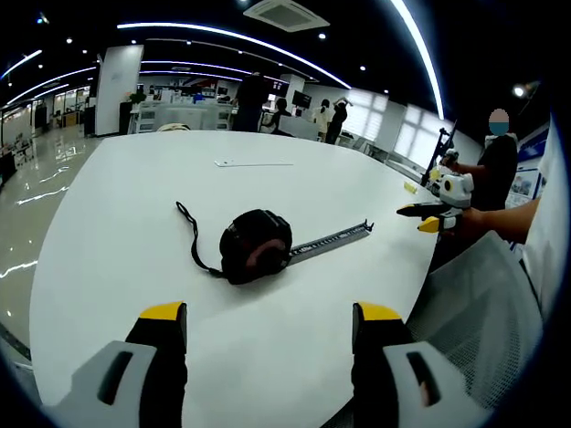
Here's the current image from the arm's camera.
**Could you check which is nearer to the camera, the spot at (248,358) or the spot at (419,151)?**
The spot at (248,358).

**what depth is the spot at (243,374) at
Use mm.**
128 mm.

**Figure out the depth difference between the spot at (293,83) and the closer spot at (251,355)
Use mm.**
5803 mm.

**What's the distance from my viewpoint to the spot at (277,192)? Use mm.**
474 mm.

